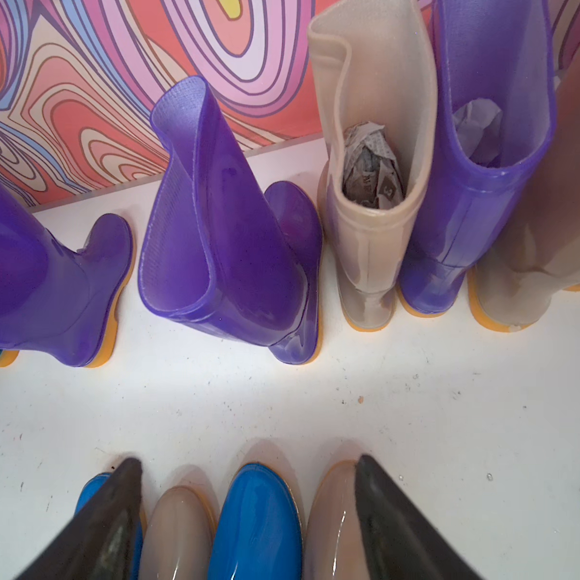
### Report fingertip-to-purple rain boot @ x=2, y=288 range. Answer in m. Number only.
0.363

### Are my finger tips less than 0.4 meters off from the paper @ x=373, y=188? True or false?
True.

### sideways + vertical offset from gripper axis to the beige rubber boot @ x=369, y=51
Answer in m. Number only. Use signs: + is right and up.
(+0.079, +0.124)

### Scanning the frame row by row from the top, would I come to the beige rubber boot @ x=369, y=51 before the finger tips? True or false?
True.

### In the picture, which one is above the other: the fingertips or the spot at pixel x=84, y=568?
The fingertips.

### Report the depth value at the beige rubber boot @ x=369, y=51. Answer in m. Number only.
0.219

